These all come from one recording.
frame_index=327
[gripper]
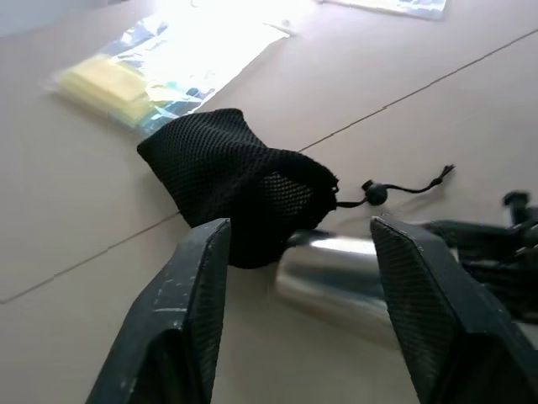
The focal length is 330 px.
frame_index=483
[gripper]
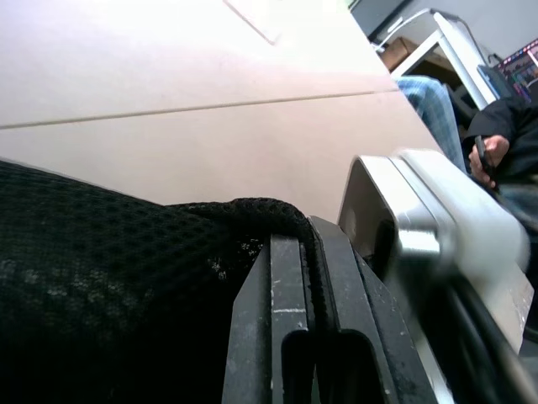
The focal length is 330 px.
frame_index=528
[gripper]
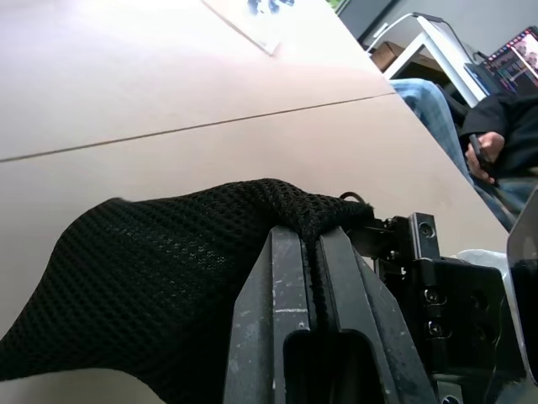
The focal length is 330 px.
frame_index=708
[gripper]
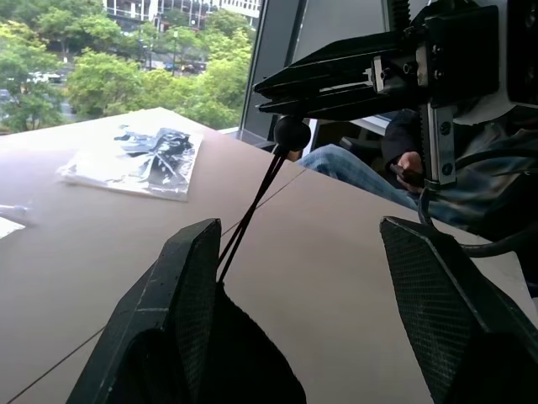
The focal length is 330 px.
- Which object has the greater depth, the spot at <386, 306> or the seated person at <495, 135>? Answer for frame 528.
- the seated person at <495, 135>
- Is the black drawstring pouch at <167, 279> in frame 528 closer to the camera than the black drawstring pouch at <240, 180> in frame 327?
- yes
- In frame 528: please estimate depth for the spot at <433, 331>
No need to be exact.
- 0.11 m
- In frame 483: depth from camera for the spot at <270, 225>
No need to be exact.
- 0.08 m
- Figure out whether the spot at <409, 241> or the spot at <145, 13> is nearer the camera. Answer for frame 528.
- the spot at <409, 241>
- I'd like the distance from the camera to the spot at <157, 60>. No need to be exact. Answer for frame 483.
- 0.29 m
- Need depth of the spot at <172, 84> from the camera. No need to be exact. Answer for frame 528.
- 0.29 m
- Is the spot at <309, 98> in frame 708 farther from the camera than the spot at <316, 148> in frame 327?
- no
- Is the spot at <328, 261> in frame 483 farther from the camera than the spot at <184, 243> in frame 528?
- no
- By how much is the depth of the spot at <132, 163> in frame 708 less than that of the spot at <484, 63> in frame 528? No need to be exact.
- 0.79 m
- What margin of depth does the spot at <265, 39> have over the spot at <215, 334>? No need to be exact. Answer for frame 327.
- 0.33 m
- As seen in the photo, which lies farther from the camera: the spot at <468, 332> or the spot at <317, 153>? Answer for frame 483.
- the spot at <317, 153>
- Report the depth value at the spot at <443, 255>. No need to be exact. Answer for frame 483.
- 0.08 m
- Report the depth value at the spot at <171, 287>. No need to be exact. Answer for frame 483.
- 0.08 m
